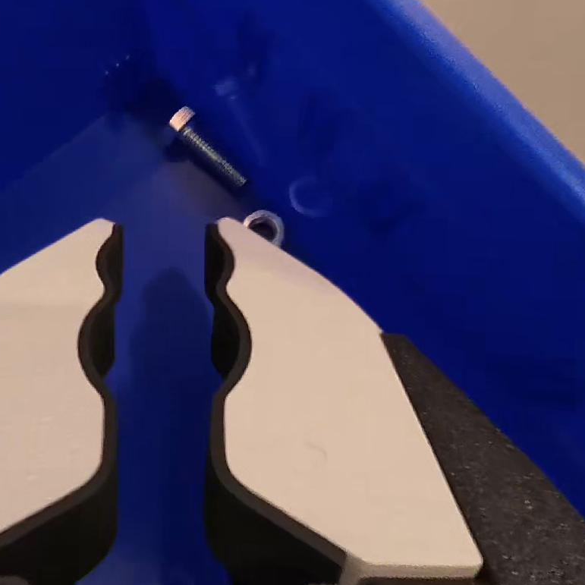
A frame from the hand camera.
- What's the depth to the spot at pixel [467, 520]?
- Approximately 74 mm
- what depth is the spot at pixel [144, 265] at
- Approximately 188 mm
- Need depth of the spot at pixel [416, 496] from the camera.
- Approximately 76 mm
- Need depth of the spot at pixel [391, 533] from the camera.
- Approximately 71 mm
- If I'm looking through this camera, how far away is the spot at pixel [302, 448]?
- Approximately 78 mm
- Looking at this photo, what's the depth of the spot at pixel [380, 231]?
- Approximately 150 mm
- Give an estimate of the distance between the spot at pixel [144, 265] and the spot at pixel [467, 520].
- Approximately 136 mm
